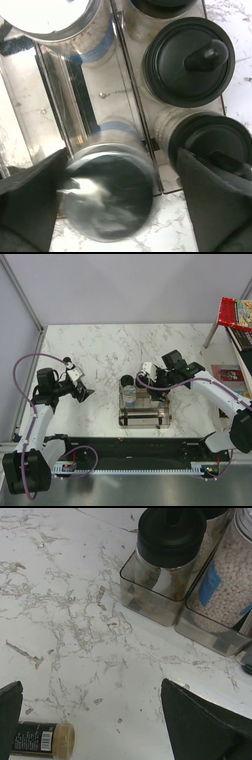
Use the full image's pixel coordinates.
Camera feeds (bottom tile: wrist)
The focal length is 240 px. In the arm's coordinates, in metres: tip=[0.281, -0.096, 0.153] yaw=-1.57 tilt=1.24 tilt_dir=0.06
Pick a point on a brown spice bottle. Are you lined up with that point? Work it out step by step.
Brown spice bottle: at (44, 739)
Where the gripper would land if it went straight down: (113, 715)
Error right in the picture ≈ -0.067 m
Error up in the picture ≈ -0.028 m
Picture right, in the arm's axes = (cos(yaw), sin(yaw)) = (cos(-1.57), sin(-1.57)) = (0.001, -1.000)
Picture up, in the arm's axes = (-sin(yaw), cos(yaw)) = (1.000, 0.001)
Move = error right × picture right + error up × picture up = -0.067 × (0.001, -1.000) + (-0.028) × (1.000, 0.001) = (-0.028, 0.067) m
Goal = tip + move = (0.281, -0.096) + (-0.028, 0.067) = (0.253, -0.029) m
Distance to move = √((-0.028)² + 0.067²) = 0.073 m
Lined up (within 0.02 m)? 0.073 ≥ 0.02, so no
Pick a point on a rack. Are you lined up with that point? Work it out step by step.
Rack: at (152, 610)
Where the gripper would land if it went straight down: (113, 715)
Error right in the picture ≈ 0.054 m
Error up in the picture ≈ 0.120 m
Picture right, in the arm's axes = (cos(yaw), sin(yaw)) = (cos(-1.57), sin(-1.57)) = (0.001, -1.000)
Picture up, in the arm's axes = (-sin(yaw), cos(yaw)) = (1.000, 0.001)
Move = error right × picture right + error up × picture up = 0.054 × (0.001, -1.000) + 0.120 × (1.000, 0.001) = (0.120, -0.054) m
Goal = tip + move = (0.281, -0.096) + (0.120, -0.054) = (0.401, -0.150) m
Distance to move = √(0.120² + (-0.054)²) = 0.132 m
Lined up (within 0.02 m)? 0.132 ≥ 0.02, so no
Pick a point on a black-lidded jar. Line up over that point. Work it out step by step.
Black-lidded jar: at (170, 545)
Where the gripper would land if it went straight down: (113, 715)
Error right in the picture ≈ 0.067 m
Error up in the picture ≈ 0.133 m
Picture right, in the arm's axes = (cos(yaw), sin(yaw)) = (cos(-1.57), sin(-1.57)) = (0.001, -1.000)
Picture up, in the arm's axes = (-sin(yaw), cos(yaw)) = (1.000, 0.001)
Move = error right × picture right + error up × picture up = 0.067 × (0.001, -1.000) + 0.133 × (1.000, 0.001) = (0.133, -0.067) m
Goal = tip + move = (0.281, -0.096) + (0.133, -0.067) = (0.414, -0.163) m
Distance to move = √(0.133² + (-0.067)²) = 0.149 m
Lined up before the move (within 0.02 m)? 0.149 ≥ 0.02, so no
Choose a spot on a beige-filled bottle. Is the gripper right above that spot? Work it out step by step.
Beige-filled bottle: at (238, 576)
Where the gripper would land if it went straight down: (113, 715)
Error right in the picture ≈ 0.122 m
Error up in the picture ≈ 0.101 m
Picture right, in the arm's axes = (cos(yaw), sin(yaw)) = (cos(-1.57), sin(-1.57)) = (0.001, -1.000)
Picture up, in the arm's axes = (-sin(yaw), cos(yaw)) = (1.000, 0.001)
Move = error right × picture right + error up × picture up = 0.122 × (0.001, -1.000) + 0.101 × (1.000, 0.001) = (0.101, -0.122) m
Goal = tip + move = (0.281, -0.096) + (0.101, -0.122) = (0.382, -0.218) m
Distance to move = √(0.101² + (-0.122)²) = 0.158 m
Lined up (within 0.02 m)? 0.158 ≥ 0.02, so no
